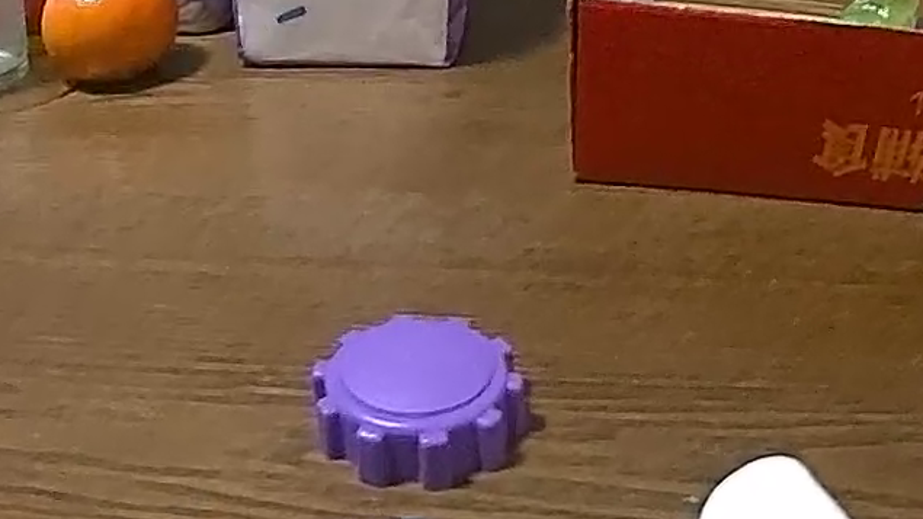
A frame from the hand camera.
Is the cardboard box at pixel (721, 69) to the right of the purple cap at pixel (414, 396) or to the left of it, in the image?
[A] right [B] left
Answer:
[A]
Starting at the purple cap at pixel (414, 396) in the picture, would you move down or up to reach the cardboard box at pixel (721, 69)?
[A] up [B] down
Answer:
[A]
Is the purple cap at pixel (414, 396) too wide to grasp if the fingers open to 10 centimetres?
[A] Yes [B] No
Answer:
[B]
